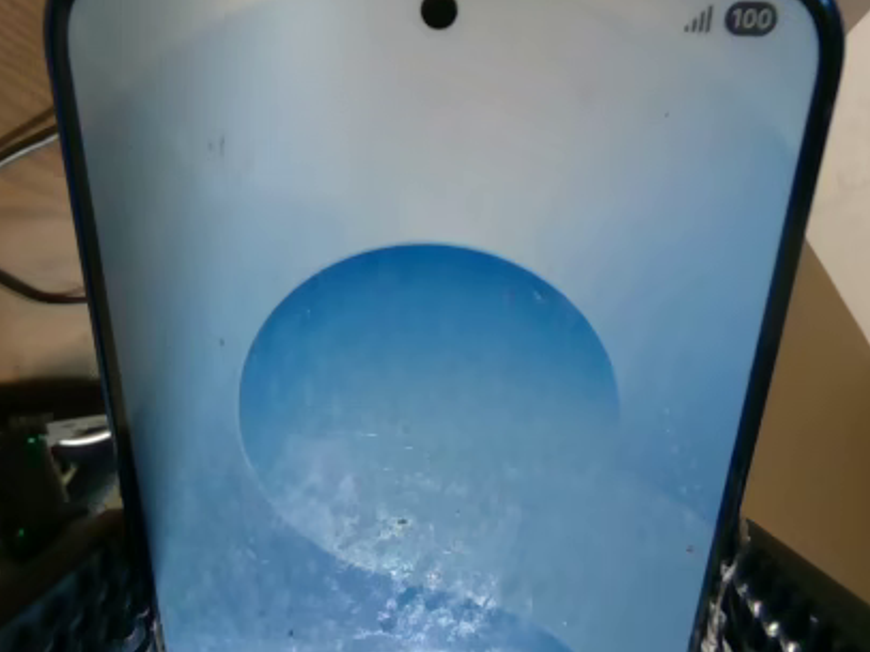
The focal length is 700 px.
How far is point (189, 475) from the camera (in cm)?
8.5
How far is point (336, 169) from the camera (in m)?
0.071
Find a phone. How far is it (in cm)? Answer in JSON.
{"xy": [441, 159], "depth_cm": 7.0}
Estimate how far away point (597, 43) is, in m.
0.066
